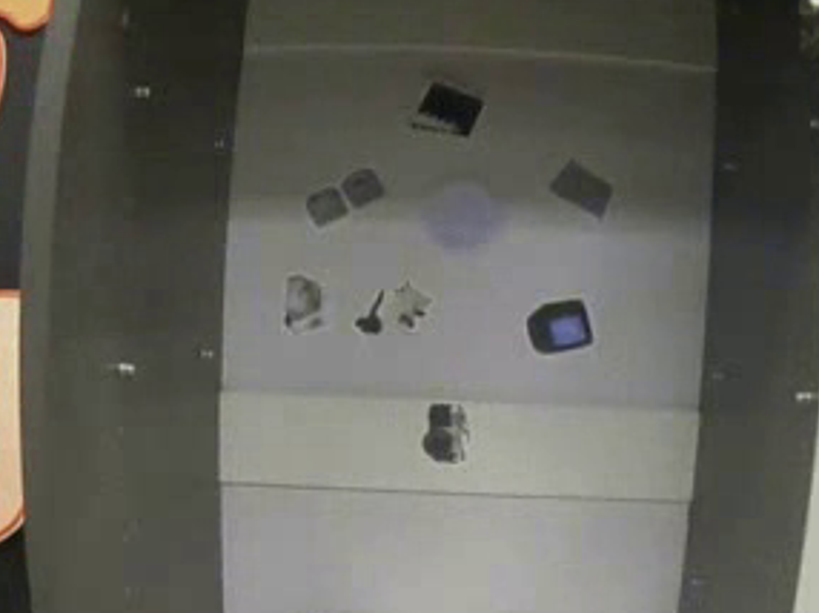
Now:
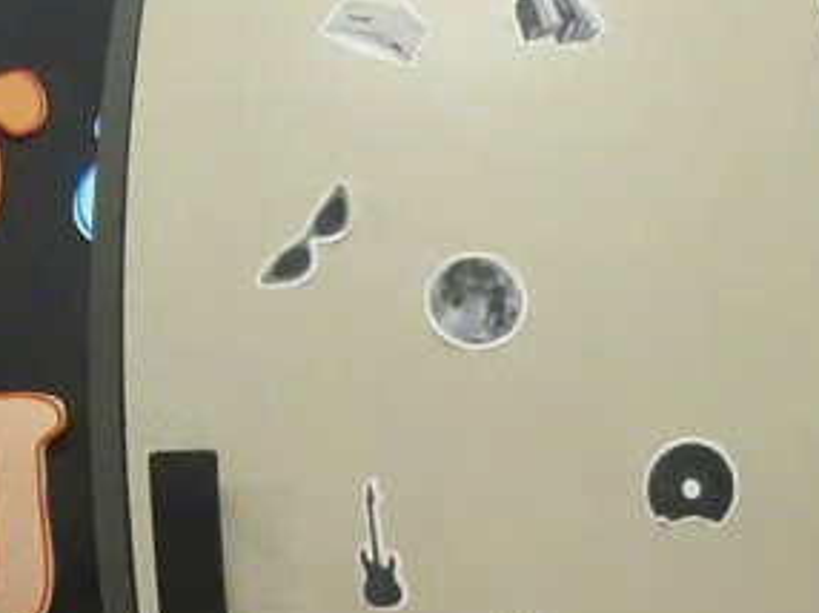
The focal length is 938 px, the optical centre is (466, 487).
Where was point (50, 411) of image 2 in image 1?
[60, 316]
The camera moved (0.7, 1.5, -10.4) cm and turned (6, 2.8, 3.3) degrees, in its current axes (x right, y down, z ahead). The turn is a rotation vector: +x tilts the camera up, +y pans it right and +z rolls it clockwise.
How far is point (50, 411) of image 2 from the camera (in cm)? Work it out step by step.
Match in image 1: (60, 316)
Lens distortion: too large to triangulate
Depth ≈ 87.3 cm
